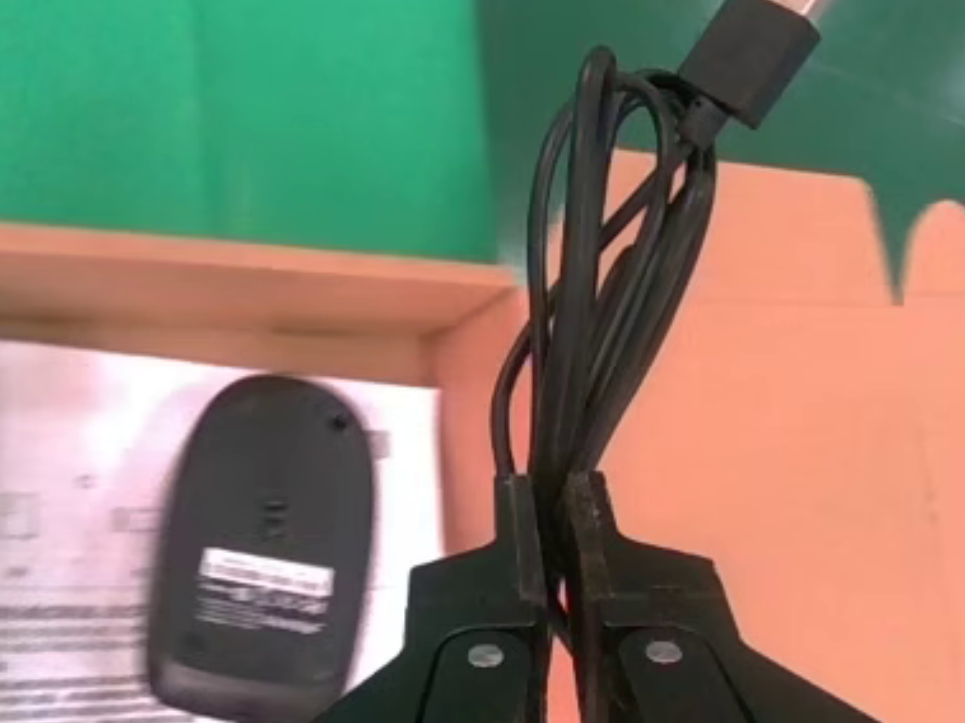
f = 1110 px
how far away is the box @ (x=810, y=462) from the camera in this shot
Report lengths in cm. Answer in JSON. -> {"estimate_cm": 37.7}
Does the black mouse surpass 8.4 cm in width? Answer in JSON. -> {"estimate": false}
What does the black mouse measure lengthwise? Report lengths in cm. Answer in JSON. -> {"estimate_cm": 9.9}
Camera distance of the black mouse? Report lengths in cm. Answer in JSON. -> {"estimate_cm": 31.1}
